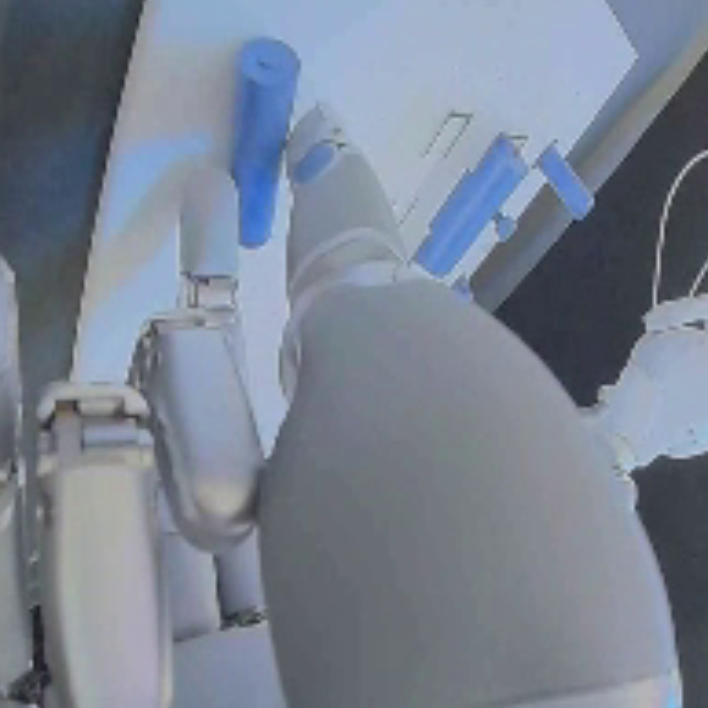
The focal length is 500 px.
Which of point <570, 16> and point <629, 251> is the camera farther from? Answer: point <629, 251>
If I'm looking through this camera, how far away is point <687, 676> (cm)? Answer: 94.0
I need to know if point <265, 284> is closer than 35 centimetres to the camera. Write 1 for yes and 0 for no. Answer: 1
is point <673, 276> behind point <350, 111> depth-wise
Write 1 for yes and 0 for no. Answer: 1
